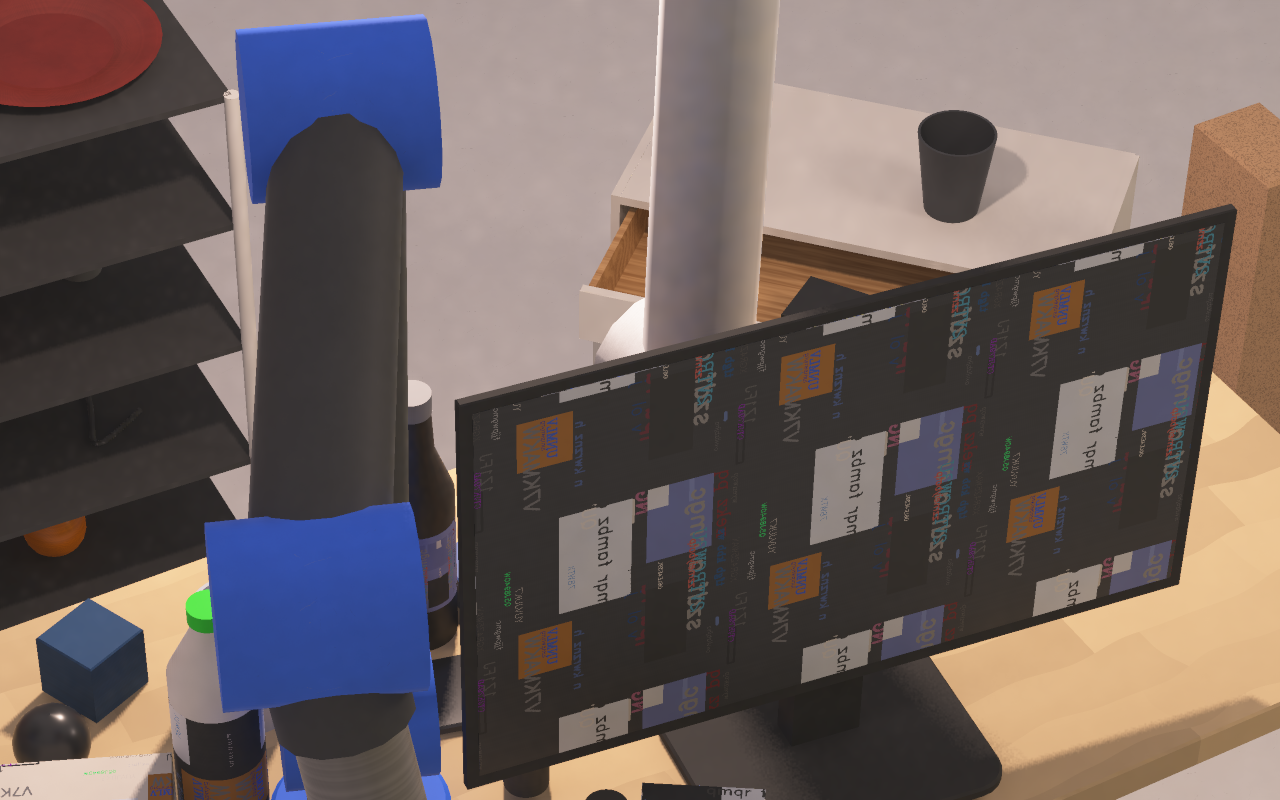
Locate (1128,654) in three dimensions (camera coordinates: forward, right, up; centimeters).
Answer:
(268.9, 37.2, -19.4)

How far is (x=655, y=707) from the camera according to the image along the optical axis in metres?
2.49

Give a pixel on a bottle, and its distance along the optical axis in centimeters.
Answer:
(201,726), 244.9 centimeters

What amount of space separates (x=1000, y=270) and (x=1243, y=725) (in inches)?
18.94

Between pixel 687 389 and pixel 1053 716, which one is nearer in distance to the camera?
pixel 687 389

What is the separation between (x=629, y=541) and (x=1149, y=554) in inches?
17.51

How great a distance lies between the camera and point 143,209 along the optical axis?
3.59 metres

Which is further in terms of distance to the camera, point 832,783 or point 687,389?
point 832,783

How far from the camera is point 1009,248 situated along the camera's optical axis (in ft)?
12.83

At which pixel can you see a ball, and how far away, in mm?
(51, 734), 2534 mm

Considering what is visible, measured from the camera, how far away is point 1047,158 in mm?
4041

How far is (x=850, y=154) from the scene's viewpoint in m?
4.04

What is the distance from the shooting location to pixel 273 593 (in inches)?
70.25

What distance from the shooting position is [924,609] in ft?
8.35

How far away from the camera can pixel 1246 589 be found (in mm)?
2747

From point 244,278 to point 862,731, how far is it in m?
1.21

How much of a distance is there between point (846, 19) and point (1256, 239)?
144.1 cm

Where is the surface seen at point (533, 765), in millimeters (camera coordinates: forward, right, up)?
(2481, -75, -256)

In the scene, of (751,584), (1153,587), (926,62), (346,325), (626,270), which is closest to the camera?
(346,325)
